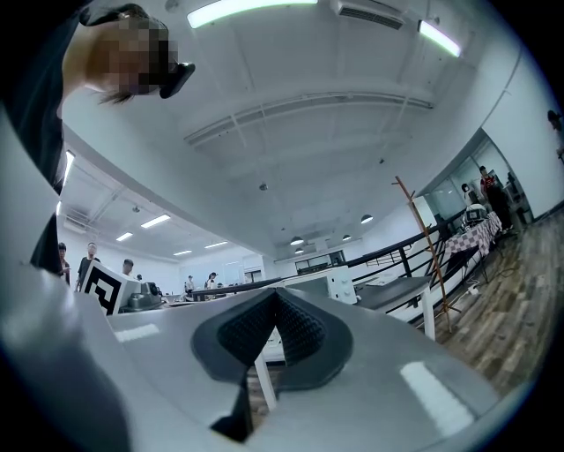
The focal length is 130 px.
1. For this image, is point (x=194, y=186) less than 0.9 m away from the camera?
No
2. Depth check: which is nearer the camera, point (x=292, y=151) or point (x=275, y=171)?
Point (x=292, y=151)
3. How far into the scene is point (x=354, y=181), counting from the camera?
4.34 m
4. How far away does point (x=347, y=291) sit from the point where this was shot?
0.71 m
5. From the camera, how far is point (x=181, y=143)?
1.80 m
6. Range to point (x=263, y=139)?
2.52 m
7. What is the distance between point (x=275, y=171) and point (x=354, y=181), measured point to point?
2.99 m
